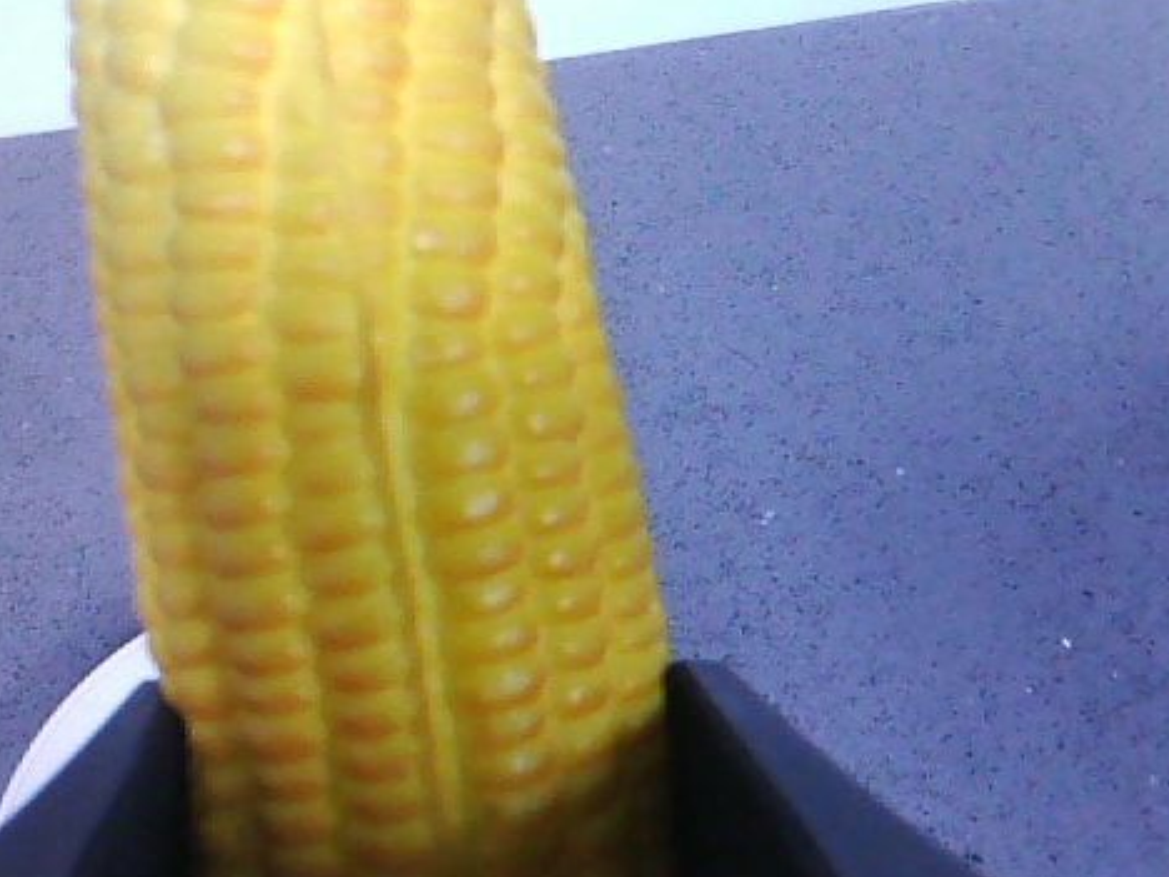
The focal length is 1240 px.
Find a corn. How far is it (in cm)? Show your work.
Pixel: (403, 613)
Endpoints: (132, 532), (634, 456)
Size in pixels = √((634 − 132)² + (532 − 456)²) = 508 px
Actual size ≈ 4.1 cm
Depth = focal length × actual size / size in pixels = 1240 × 4.1 / 508 = 10.0 cm
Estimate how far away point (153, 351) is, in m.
0.09
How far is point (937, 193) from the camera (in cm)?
52.0
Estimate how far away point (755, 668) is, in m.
0.42
